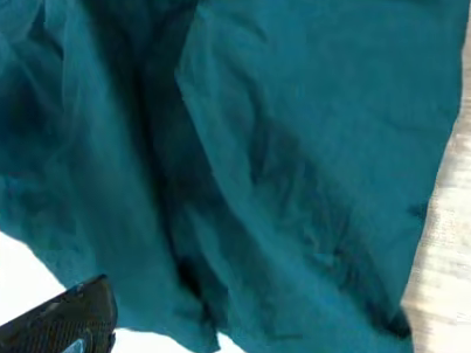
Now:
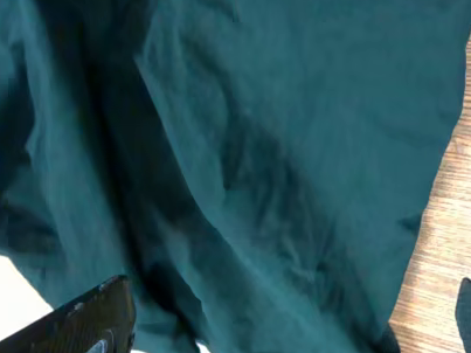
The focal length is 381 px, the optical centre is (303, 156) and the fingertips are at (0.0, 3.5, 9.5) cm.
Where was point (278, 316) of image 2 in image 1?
[299, 299]
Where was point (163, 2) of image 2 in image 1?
[197, 20]
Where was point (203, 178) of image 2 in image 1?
[232, 174]
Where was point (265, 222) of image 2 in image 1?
[288, 212]
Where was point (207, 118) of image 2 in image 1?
[236, 120]
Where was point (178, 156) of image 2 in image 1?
[209, 154]
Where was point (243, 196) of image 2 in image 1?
[268, 190]
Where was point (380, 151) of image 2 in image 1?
[389, 147]
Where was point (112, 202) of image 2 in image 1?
[153, 197]
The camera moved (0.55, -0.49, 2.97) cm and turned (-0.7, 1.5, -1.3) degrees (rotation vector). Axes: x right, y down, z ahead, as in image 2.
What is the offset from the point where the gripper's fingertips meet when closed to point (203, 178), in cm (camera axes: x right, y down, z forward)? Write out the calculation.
In image 1: (232, 174)
Lens distortion: small
Without the rotation = (232, 174) rotated by (0.7, -1.5, 1.3) degrees = (221, 168)
Disparity in x = 221 - 203 = 18 px
Pixels from centre = 221 - 303 = -82 px
Depth = (focal length · move right - pixels from centre · move ahead) / disparity = (381 · 0.55 - (-82) · 2.97) / 18 = (209.55 - (-243.54)) / 18 = 453.09 / 18 = 25.2 cm
Right of the camera = (x - centre x) · depth / focal length = (203 - 303) · 25.2 / 381 = -6.6 cm
Down from the camera = (y - centre y) · depth / focal length = (178 - 156) · 25.2 / 381 = 1.5 cm
From the fingertips = (right, down, depth) - fingertips = (-6.6, 1.5, 25.2) - (0.0, 3.5, 9.5) = (-6.6, -2.0, 15.7) cm
Between the fingers? no
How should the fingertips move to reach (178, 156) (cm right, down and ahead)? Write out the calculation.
In image 1: (209, 154)
Lens distortion: small
Without the rotation = (209, 154) rotated by (0.7, -1.5, 1.3) degrees = (198, 147)
Disparity in x = 198 - 178 = 20 px
Pixels from centre = 198 - 303 = -105 px
Depth = (focal length · move right - pixels from centre · move ahead) / disparity = (381 · 0.55 - (-105) · 2.97) / 20 = (209.55 - (-311.85)) / 20 = 521.4 / 20 = 26.1 cm
Right of the camera = (x - centre x) · depth / focal length = (178 - 303) · 26.1 / 381 = -8.6 cm
Down from the camera = (y - centre y) · depth / focal length = (156 - 156) · 26.1 / 381 = 0.0 cm
From the fingertips = (right, down, depth) - fingertips = (-8.6, 0.0, 26.1) - (0.0, 3.5, 9.5) = (-8.6, -3.5, 16.6) cm
Between the fingers? no
